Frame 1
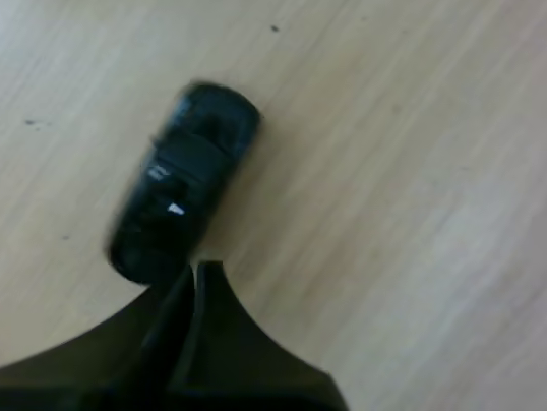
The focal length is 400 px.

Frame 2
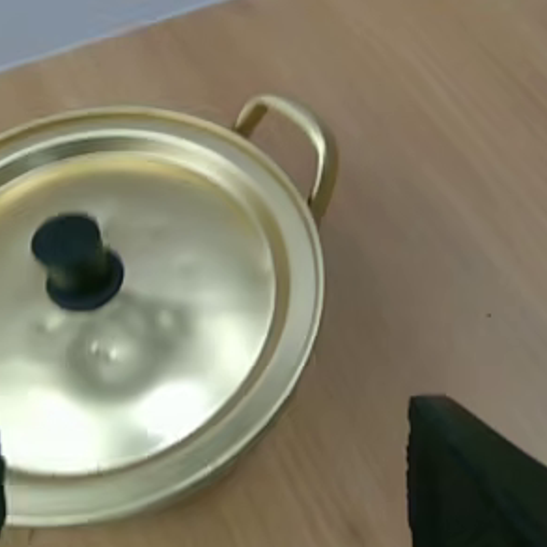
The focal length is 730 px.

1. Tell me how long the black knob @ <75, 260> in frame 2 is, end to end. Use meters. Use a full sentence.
End to end, the black knob @ <75, 260> in frame 2 spans about 0.033 metres.
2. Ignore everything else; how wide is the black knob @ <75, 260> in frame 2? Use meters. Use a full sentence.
The true width of the black knob @ <75, 260> in frame 2 is 0.022 metres.
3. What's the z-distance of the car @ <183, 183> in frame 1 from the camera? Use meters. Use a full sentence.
The photo places the car @ <183, 183> in frame 1 at a depth of 0.122 metres.
